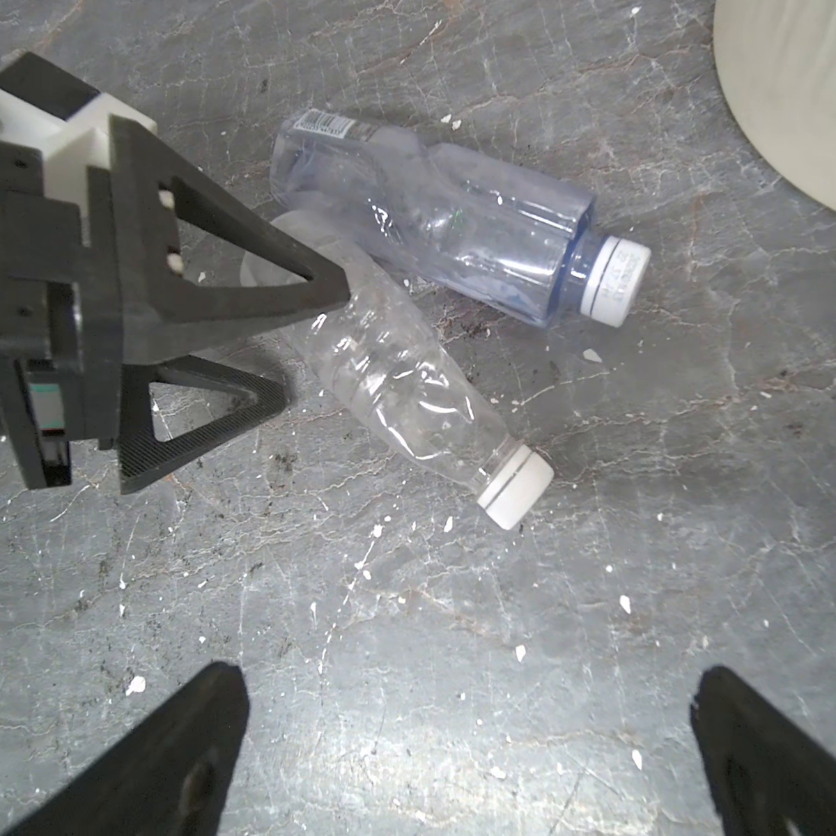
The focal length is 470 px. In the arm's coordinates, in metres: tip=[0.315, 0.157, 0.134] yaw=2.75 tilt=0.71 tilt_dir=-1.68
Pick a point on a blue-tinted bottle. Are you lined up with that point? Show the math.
Blue-tinted bottle: at (451, 225)
Spot straight below the gripper: (528, 595)
Offset right in the image ~ -0.020 m
Offset up in the image ~ 0.143 m
Image right, in the arm's axes = (cos(yaw), sin(yaw)) = (cos(2.75), sin(2.75)) = (-0.924, 0.382)
Image up, in the arm's axes = (-sin(yaw), cos(yaw)) = (-0.382, -0.924)
Move = offset right * image right + offset up * image up = -0.020 * (-0.924, 0.382) + 0.143 * (-0.382, -0.924) = (-0.036, -0.140) m
New position = tip + move = (0.315, 0.157) + (-0.036, -0.140) = (0.279, 0.017) m
Length of the move = sqrt((-0.036)**2 + (-0.140)**2) = 0.145 m
Lined up (within 0.02 m)? 0.145 >= 0.02, so no
